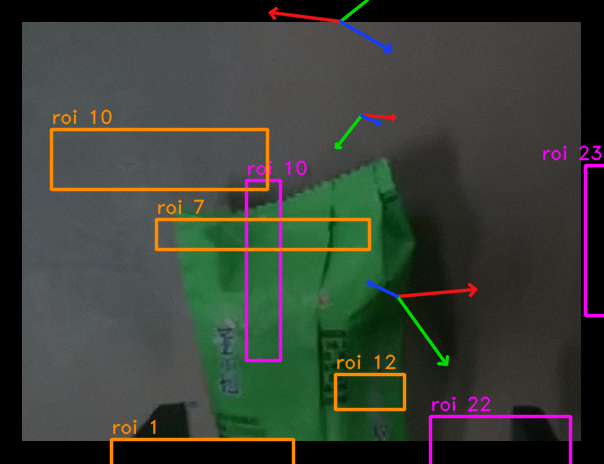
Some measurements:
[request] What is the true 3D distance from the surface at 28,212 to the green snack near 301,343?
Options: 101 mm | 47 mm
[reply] 101 mm
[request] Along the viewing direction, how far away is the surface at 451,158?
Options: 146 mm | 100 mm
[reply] 146 mm
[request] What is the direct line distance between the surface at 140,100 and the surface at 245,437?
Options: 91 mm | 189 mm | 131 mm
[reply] 91 mm
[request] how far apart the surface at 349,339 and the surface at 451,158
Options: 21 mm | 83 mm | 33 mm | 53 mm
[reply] 53 mm
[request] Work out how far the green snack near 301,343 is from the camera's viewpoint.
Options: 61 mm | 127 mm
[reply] 127 mm
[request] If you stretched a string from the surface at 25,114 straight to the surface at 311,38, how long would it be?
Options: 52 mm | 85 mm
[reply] 85 mm
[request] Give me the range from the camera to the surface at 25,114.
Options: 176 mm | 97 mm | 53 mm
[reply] 176 mm
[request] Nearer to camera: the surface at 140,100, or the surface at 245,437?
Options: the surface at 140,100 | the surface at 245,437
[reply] the surface at 245,437
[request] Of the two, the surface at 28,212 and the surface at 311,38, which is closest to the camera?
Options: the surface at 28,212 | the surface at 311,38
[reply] the surface at 311,38
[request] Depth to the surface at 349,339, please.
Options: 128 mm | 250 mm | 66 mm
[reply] 128 mm
